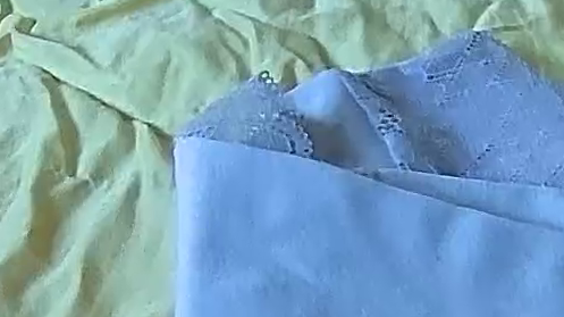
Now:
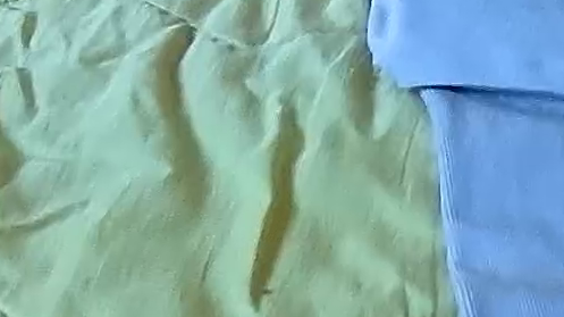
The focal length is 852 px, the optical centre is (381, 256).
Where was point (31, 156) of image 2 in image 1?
out of view
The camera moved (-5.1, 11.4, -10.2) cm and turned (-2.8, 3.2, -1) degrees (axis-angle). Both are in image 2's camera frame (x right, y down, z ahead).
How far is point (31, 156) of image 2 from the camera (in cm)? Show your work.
Match in image 1: out of view, so can't triangulate
Depth ≈ 23.4 cm
